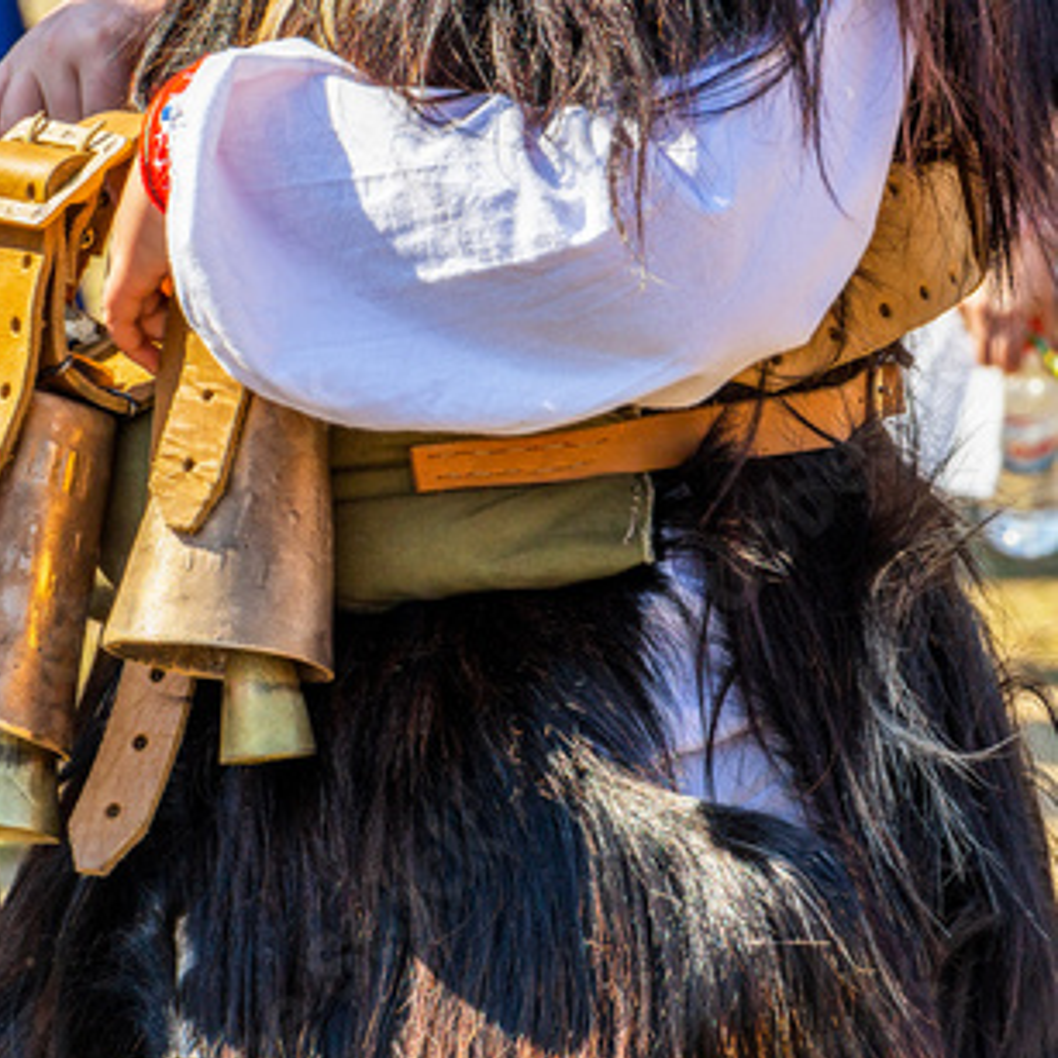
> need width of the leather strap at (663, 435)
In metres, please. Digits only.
0.023
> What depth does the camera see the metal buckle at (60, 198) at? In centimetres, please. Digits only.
145.3
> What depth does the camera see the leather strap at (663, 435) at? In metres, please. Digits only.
1.457
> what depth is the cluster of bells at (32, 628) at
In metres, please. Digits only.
1.470
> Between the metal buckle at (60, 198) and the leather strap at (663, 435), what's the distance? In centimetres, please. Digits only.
28.9
